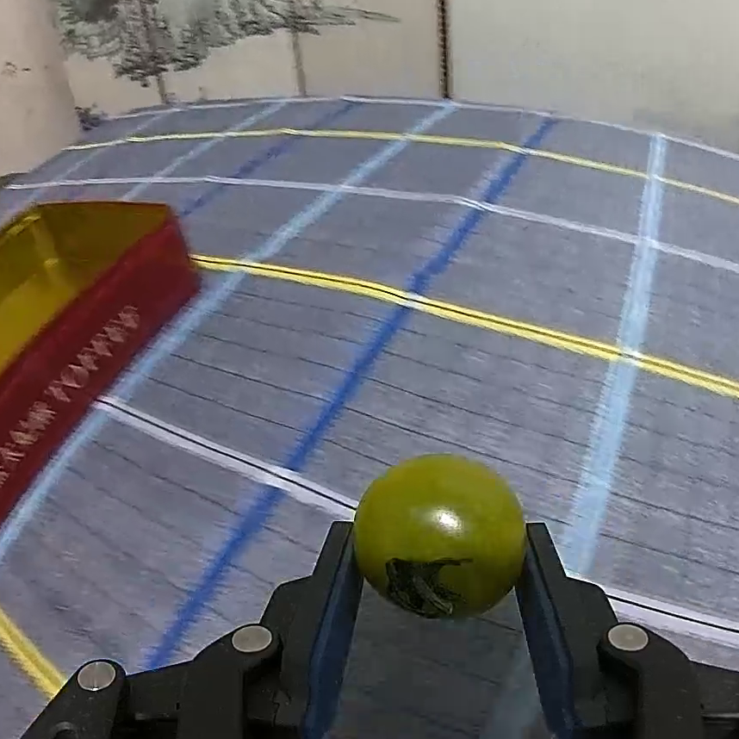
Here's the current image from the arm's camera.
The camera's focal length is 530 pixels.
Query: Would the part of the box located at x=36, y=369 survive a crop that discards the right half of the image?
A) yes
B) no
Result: A
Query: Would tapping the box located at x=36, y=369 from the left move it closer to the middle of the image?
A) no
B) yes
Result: B
